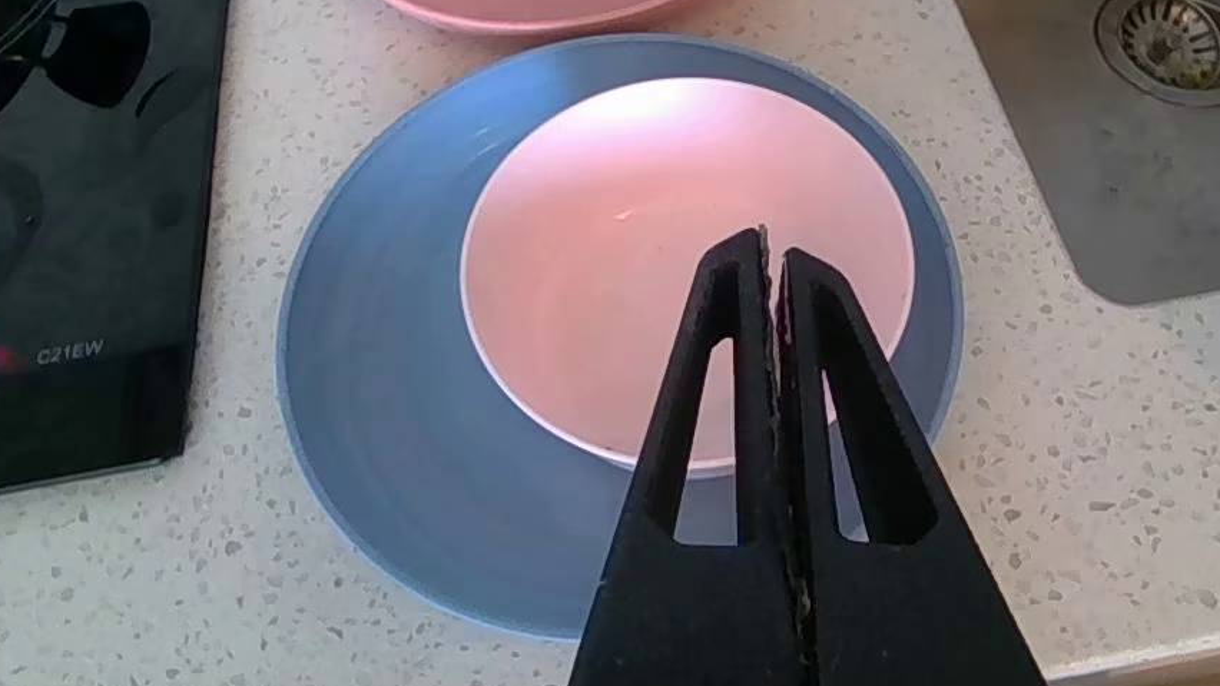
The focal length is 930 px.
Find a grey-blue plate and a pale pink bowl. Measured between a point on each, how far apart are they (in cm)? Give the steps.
Grey-blue plate: at (383, 408), depth ≈ 27.0 cm
Pale pink bowl: at (642, 208), depth ≈ 28.9 cm
Gap in the image plane ≈ 9.7 cm
Depth gap = 28.9 − 27.0 = 1.9 cm
Straight-line distance = √(gap in the image plane² + depth gap²) = √(9.7² + 1.9²) = 9.9 cm
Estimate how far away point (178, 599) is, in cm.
26.0
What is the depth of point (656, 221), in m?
0.29
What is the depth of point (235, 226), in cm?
31.9
